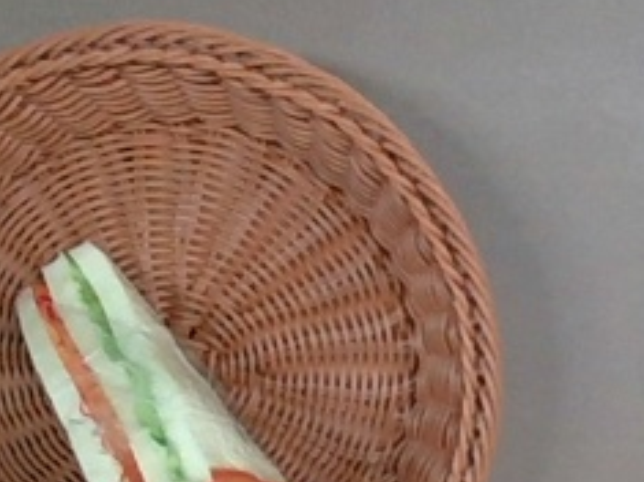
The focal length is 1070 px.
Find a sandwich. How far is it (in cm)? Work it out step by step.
Pixel: (146, 412)
Edges: (79, 464), (197, 371)
Size in pixels = √((197 - 79)² + (464 - 371)²) = 150 px
True size ≈ 6.2 cm
Distance = focal length × true size / size in pixels = 1070 × 6.2 / 150 = 44.2 cm
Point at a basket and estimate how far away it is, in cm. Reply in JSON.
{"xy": [393, 250], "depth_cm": 47.2}
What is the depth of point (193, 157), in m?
0.471
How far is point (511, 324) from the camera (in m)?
0.494
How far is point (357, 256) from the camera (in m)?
0.478
